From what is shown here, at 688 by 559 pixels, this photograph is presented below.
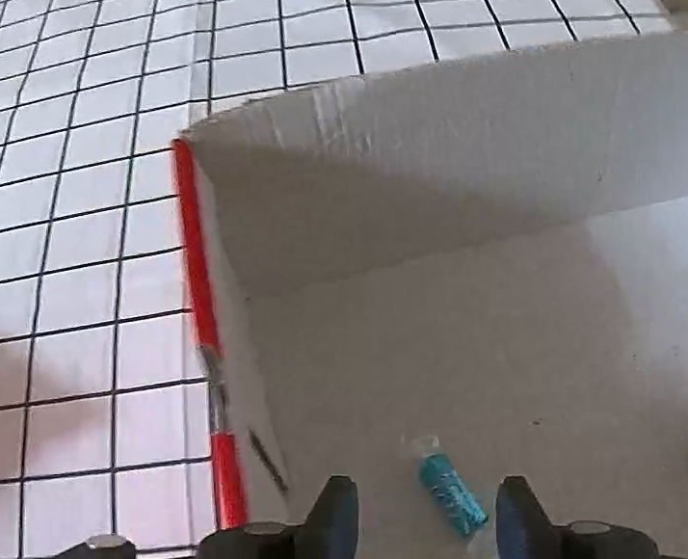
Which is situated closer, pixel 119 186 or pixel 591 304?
pixel 591 304

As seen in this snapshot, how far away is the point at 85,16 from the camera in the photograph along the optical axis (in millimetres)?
508

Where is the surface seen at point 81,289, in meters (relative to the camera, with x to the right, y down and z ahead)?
(-0.137, 0.004, 0.358)

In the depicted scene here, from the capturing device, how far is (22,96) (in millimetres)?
460

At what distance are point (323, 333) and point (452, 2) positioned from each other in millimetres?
272

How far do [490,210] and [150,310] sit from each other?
170 millimetres

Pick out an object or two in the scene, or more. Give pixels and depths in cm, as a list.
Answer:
- small teal snack packet (452, 496): 26.7 cm

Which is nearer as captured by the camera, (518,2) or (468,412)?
(468,412)

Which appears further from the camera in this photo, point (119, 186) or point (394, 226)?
point (119, 186)

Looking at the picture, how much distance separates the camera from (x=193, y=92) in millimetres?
437

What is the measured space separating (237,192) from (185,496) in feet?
0.420

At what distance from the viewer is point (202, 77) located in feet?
1.463

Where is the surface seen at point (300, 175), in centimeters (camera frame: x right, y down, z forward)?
(-1.8, -4.2, 28.8)

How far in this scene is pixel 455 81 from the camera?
269 millimetres

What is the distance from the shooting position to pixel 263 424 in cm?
27.1

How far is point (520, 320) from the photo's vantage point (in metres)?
0.320

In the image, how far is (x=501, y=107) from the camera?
28.3 centimetres

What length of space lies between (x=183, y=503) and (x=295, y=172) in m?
0.144
